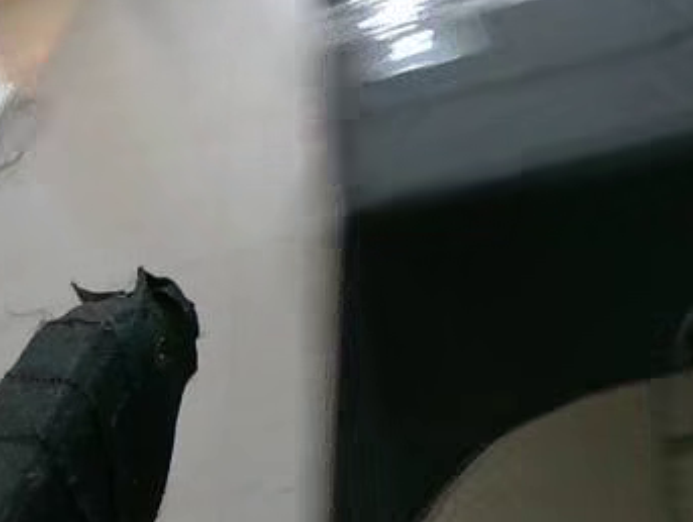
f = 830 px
[INFO] viewer distance to point column 520, row 213 (millimeters): 281
[INFO] spatial distance point column 409, row 239 to point column 639, row 53 (millimeters): 124
[INFO] depth to point column 409, row 239 (millimeters): 290
[INFO] point column 164, row 300 distance from viewpoint (millimeters): 98
[INFO] point column 639, row 53 depth from viewpoint (millimeters): 319
[INFO] lens-to-point column 392, row 175 distance (millimeters): 300
